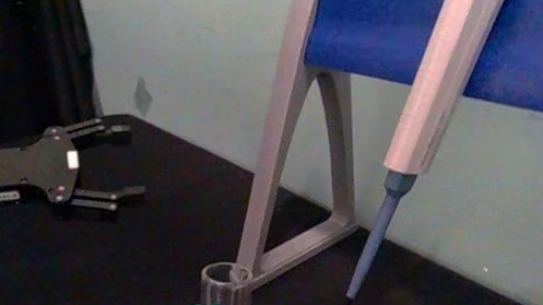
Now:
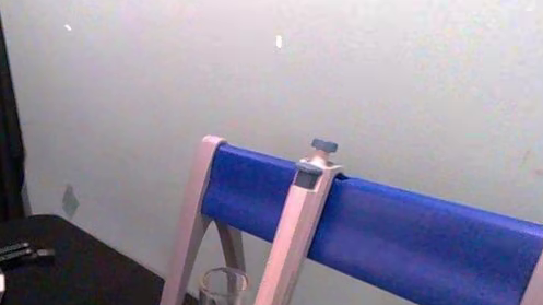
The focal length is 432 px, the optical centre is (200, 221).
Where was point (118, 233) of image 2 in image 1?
[196, 125]
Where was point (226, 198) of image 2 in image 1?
[341, 36]
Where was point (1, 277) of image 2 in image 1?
[74, 154]
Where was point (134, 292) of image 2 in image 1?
[217, 184]
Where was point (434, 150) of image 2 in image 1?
out of view
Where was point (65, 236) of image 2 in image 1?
[139, 133]
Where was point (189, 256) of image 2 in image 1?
[289, 119]
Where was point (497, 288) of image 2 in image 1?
out of view
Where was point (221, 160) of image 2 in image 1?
out of view
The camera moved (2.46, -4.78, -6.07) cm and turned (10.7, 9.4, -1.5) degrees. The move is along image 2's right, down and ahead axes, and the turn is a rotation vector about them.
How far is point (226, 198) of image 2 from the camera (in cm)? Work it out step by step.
Same point in image 1: (341, 36)
Lens distortion: small
Without the rotation = (341, 36) rotated by (-10.7, -9.4, 1.5) degrees = (263, 133)
Shift in y = 133 - 198 = -65 px
Pixels from centre = 133 - 221 = -88 px
Depth = (focal length · move down - pixels from centre · move ahead) / shift = (432 · (-4.78) - (-88) · (-6.07)) / (-65) = (-2064.96 - 534.16) / (-65) = -2599.12 / (-65) = 40.0 cm
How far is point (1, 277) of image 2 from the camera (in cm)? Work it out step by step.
Same point in image 1: (74, 154)
Lens distortion: small
Without the rotation = (74, 154) rotated by (-10.7, -9.4, 1.5) degrees = (-5, 229)
Shift in y = 229 - 277 = -48 px
Pixels from centre = 229 - 221 = 8 px
Depth = (focal length · move down - pixels from centre · move ahead) / shift = (432 · (-4.78) - 8 · (-6.07)) / (-48) = (-2064.96 - (-48.56)) / (-48) = -2016.4 / (-48) = 42.0 cm
